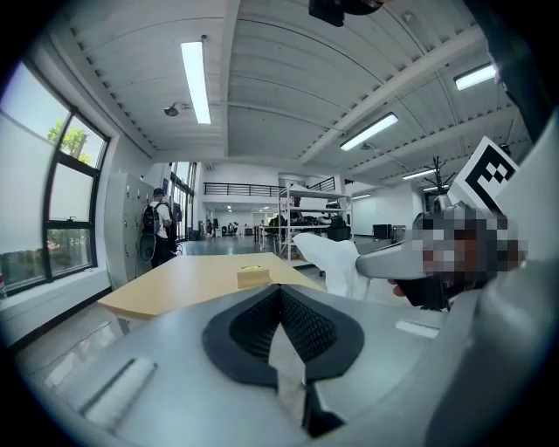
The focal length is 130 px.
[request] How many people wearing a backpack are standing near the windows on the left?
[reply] One person
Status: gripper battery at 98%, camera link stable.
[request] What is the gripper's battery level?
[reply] The gripper's battery level is 98%.
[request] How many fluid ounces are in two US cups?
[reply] 16 fluid ounces
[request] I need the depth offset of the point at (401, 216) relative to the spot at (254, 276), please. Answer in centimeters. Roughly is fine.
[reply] 377 centimetres
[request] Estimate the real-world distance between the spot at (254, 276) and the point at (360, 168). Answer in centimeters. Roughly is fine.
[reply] 435 centimetres
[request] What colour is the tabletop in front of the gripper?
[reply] The tabletop is a light yellowish tan.
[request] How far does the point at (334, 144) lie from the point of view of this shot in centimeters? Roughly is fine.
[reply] 256 centimetres
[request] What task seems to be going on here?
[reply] Handling items at a table with a gripper
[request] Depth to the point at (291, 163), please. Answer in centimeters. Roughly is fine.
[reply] 328 centimetres
